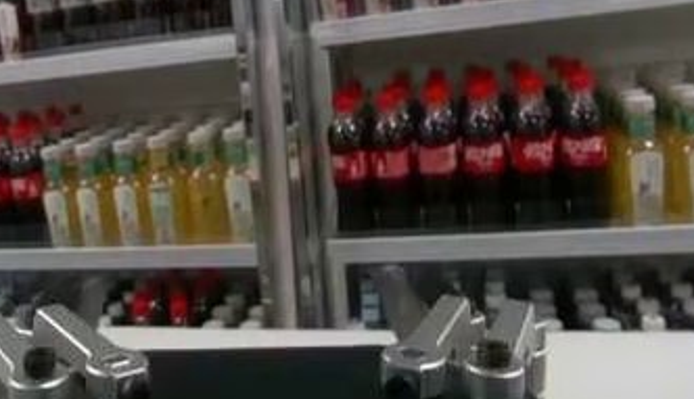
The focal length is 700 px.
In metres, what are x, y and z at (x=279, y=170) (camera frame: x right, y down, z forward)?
(-0.104, -0.044, 1.033)

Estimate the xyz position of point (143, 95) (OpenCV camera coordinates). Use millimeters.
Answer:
(-453, -231, 1480)

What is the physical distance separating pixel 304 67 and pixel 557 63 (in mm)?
427

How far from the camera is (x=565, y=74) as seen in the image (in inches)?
44.38

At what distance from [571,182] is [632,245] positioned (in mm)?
118

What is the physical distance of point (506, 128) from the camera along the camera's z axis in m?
1.120

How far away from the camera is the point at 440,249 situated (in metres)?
1.124

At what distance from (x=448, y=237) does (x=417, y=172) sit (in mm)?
113

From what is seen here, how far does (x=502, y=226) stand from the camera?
113.3cm

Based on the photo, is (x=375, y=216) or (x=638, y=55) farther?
(x=638, y=55)

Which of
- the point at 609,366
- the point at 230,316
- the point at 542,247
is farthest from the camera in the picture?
the point at 230,316

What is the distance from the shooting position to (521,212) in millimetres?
1125

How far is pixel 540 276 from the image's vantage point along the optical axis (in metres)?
1.312

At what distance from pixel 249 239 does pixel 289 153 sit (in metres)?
0.209

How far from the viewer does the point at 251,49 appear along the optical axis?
3.309ft

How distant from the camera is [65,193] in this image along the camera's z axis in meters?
1.215

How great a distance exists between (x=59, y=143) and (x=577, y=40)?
996 millimetres

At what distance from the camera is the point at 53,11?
3.916 ft

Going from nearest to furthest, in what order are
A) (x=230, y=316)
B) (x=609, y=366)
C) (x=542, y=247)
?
(x=609, y=366) < (x=542, y=247) < (x=230, y=316)

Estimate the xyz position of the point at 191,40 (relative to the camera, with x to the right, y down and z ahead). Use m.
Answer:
(-0.259, -0.264, 1.112)

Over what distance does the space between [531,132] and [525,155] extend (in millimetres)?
35

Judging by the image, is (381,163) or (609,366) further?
(381,163)
